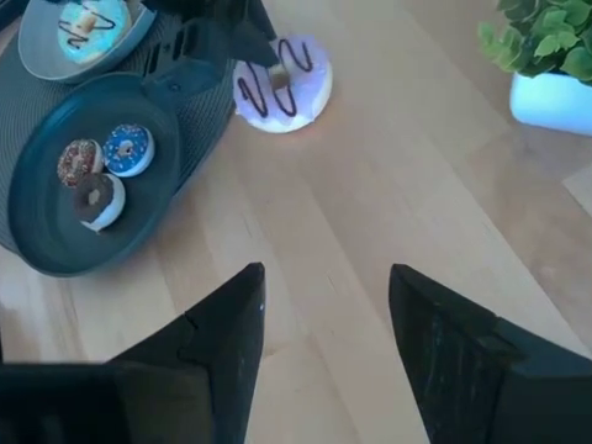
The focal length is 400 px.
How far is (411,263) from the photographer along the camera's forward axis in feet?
0.864

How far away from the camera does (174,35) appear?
0.716 ft

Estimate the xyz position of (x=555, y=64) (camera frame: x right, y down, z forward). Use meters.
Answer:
(0.124, -0.075, 0.190)

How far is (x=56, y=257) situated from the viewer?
0.350 meters

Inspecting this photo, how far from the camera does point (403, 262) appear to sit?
0.870 ft

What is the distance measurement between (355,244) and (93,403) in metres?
0.252

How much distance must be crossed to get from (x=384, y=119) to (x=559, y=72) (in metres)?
0.123

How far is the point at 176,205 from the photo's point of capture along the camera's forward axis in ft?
1.126

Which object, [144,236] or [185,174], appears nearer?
[144,236]

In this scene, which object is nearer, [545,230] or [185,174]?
[545,230]

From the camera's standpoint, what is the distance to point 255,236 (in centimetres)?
30.8

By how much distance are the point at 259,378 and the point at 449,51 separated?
273mm

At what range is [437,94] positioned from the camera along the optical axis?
290mm

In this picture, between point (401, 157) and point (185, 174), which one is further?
point (185, 174)

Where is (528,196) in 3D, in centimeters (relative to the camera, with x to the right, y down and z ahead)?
(14.6, -1.6, 25.0)

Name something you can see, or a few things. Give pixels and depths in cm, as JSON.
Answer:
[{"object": "dark plate", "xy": [47, 241], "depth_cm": 36.2}]

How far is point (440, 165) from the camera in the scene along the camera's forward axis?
0.900 feet
